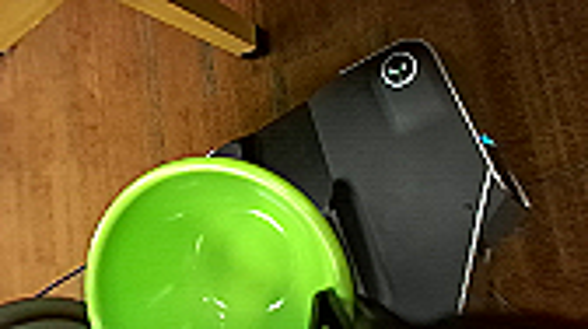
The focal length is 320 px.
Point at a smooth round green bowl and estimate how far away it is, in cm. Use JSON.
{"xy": [215, 253], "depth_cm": 16.5}
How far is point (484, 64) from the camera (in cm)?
67.3
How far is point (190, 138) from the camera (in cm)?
115.1
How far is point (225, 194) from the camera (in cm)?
15.6
